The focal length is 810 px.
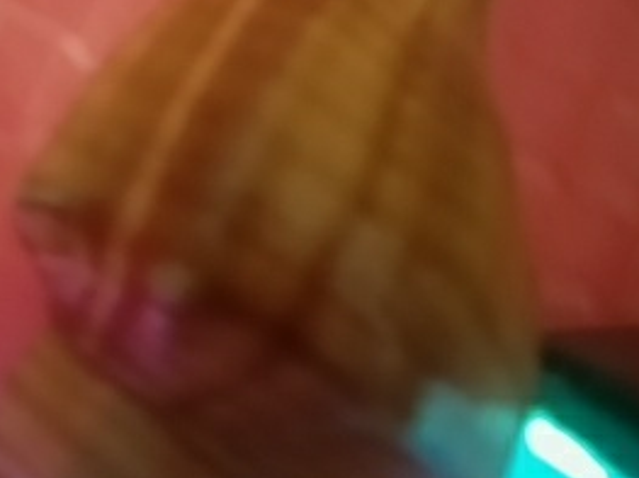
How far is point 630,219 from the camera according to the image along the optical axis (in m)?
0.08

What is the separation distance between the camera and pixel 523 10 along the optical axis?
3.03 inches

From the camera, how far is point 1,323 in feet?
0.23

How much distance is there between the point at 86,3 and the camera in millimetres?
71

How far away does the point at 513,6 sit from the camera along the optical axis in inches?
3.02

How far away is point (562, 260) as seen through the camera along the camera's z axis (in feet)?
0.26

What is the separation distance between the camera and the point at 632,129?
80mm

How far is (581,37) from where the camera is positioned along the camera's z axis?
0.08 m
